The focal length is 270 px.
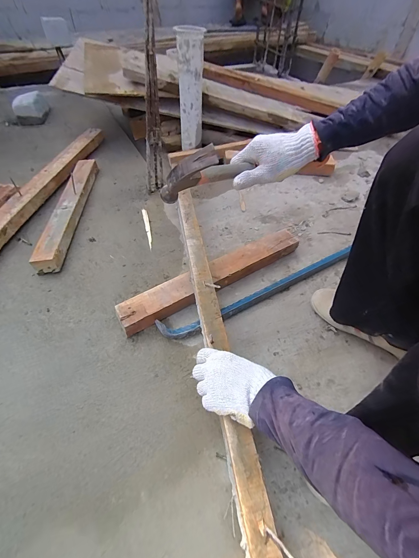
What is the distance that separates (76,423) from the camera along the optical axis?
1.465 feet

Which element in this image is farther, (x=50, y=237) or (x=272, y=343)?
(x=50, y=237)

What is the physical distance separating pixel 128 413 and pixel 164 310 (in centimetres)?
19.4

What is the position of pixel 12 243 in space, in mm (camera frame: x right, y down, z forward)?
(-520, -95, 700)

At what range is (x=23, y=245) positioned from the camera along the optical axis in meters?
0.708

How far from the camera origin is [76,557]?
348 millimetres

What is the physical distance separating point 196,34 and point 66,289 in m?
0.784

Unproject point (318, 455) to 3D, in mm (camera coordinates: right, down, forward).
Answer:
(113, 182, 275)

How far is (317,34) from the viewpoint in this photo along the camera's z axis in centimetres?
204.9

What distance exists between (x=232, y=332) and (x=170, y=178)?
328mm

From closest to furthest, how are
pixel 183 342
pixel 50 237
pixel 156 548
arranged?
pixel 156 548
pixel 183 342
pixel 50 237

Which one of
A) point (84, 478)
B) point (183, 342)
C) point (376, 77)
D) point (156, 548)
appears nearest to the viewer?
point (156, 548)

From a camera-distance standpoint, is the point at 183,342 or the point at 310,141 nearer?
the point at 310,141

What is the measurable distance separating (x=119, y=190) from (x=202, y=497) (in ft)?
2.719

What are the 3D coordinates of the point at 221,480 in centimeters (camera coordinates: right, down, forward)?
(1.9, 30.4, 40.0)

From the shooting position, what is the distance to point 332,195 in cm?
88.3

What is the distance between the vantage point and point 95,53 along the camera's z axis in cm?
99.1

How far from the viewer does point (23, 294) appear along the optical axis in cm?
60.4

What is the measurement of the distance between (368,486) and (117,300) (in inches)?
20.60

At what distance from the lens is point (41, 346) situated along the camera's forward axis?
53.3cm

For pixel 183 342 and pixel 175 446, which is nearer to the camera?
pixel 175 446

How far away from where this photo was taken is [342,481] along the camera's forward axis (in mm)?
248

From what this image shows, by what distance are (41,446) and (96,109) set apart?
1.466 metres
